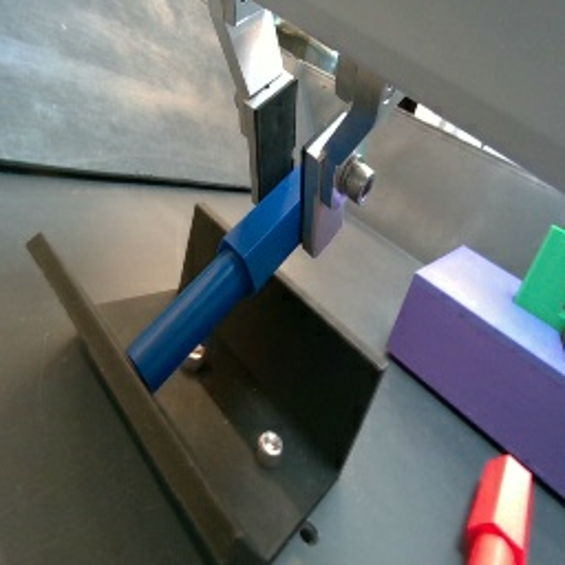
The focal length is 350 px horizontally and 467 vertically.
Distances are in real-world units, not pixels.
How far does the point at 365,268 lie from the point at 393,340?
15.7 centimetres

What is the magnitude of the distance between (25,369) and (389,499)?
16.2 cm

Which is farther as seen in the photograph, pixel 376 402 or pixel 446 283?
pixel 446 283

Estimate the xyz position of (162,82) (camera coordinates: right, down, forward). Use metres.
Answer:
(-0.123, -0.162, 0.370)

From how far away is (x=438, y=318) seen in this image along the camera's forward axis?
0.236 metres

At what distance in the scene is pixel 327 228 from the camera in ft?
0.466

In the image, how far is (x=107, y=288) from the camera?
7.64 inches

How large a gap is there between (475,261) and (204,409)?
0.336 metres

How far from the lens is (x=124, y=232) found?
248mm

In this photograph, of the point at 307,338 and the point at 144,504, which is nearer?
the point at 144,504

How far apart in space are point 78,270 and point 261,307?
0.111 metres

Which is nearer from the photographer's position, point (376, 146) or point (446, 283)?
point (446, 283)

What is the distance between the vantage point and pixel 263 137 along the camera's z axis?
13.6 cm

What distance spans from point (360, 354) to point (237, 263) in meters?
0.056

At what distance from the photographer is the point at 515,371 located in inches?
8.35

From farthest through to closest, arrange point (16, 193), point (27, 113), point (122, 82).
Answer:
point (122, 82) → point (27, 113) → point (16, 193)

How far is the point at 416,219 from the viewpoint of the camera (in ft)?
1.723

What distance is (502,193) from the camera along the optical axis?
47.2 cm

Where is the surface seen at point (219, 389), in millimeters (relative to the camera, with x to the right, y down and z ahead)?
(-26, 37, 158)

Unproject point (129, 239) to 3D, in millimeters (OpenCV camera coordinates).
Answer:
(-104, -23, 243)

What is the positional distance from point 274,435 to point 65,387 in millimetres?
86

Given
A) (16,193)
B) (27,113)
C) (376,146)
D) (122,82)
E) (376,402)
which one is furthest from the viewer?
(376,146)

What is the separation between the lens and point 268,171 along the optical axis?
146 mm
